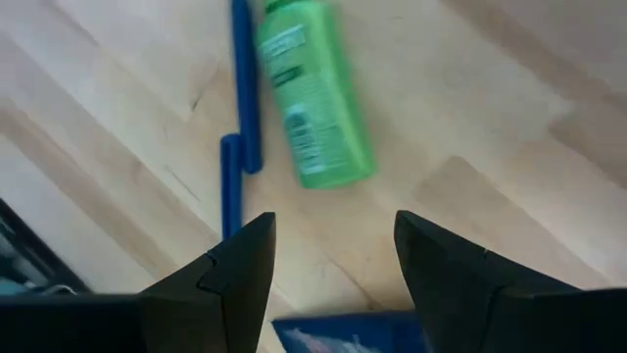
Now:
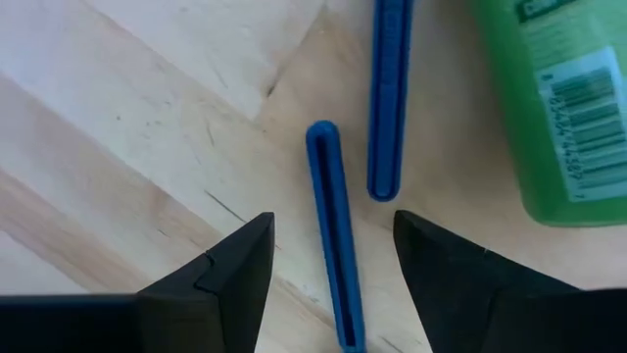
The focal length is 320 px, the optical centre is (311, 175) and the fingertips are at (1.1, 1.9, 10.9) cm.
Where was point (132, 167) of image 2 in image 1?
[122, 142]
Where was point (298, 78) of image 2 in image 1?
[207, 102]
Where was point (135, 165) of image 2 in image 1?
[125, 142]
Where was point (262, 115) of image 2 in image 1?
[190, 120]
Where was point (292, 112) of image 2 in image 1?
[205, 119]
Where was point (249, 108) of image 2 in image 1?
[184, 115]
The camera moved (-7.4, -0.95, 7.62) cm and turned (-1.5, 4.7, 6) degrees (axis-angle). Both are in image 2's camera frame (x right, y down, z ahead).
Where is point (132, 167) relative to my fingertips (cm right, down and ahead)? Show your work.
In image 1: (122, 142)
Lens distortion: small
Without the rotation = (122, 142) rotated by (1.5, -4.7, -6) degrees = (81, 154)
Parallax in x = 81 - 132 = -51 px
Pixels from centre = 81 - 311 = -230 px
Depth = (focal length × move right - pixels from centre × move ahead) / parallax = (320 × (-7.4) - (-230) × 7.62) / (-51) = (-2368 - (-1752.6)) / (-51) = -615.4 / (-51) = 12.1 cm
Right of the camera = (x - centre x) × depth / focal length = (132 - 311) × 12.1 / 320 = -6.8 cm
Down from the camera = (y - centre y) × depth / focal length = (167 - 175) × 12.1 / 320 = -0.3 cm
From the fingertips = (right, down, depth) - fingertips = (-6.8, -0.3, 12.1) - (1.1, 1.9, 10.9) = (-7.9, -2.2, 1.2) cm
Between the fingers? no
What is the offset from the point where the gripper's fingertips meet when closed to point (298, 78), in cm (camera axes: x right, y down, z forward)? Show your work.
In image 1: (207, 102)
Lens distortion: small
Without the rotation = (207, 102) rotated by (1.5, -4.7, -6) degrees = (169, 104)
Parallax in x = 169 - 298 = -129 px
Pixels from centre = 169 - 311 = -142 px
Depth = (focal length × move right - pixels from centre × move ahead) / parallax = (320 × (-7.4) - (-142) × 7.62) / (-129) = (-2368 - (-1082.04)) / (-129) = -1285.96 / (-129) = 10.0 cm
Right of the camera = (x - centre x) × depth / focal length = (298 - 311) × 10.0 / 320 = -0.4 cm
Down from the camera = (y - centre y) × depth / focal length = (78 - 175) × 10.0 / 320 = -3.0 cm
From the fingertips = (right, down, depth) - fingertips = (-0.4, -3.0, 10.0) - (1.1, 1.9, 10.9) = (-1.5, -4.9, -0.9) cm
Between the fingers? no
